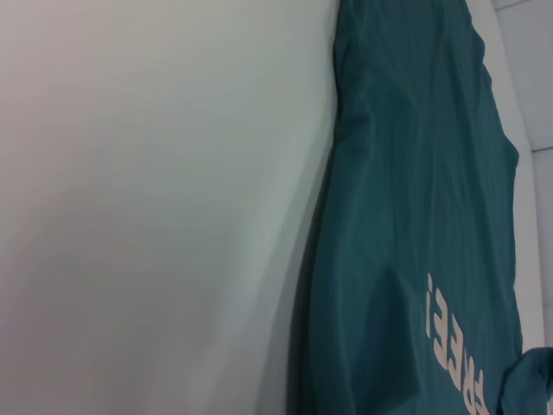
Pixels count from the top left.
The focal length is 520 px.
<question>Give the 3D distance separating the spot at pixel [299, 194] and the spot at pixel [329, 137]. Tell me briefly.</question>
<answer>I'd say 4.9 centimetres.</answer>
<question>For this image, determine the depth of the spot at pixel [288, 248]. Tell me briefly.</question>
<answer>I'd say 21.1 centimetres.</answer>
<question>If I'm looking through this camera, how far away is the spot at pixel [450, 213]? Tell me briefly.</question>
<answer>The camera is 44.9 centimetres from the spot at pixel [450, 213].</answer>
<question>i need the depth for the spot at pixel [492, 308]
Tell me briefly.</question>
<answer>Depth: 54.1 centimetres.</answer>
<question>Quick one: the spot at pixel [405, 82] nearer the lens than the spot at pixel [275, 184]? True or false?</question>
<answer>false</answer>
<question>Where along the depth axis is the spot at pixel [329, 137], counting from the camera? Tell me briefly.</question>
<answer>26.0 centimetres from the camera.</answer>
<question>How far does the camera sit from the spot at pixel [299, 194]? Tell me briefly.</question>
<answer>It's 22.5 centimetres away.</answer>
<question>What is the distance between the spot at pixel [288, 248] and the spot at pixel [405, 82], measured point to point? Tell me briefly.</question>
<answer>They're about 22.3 centimetres apart.</answer>
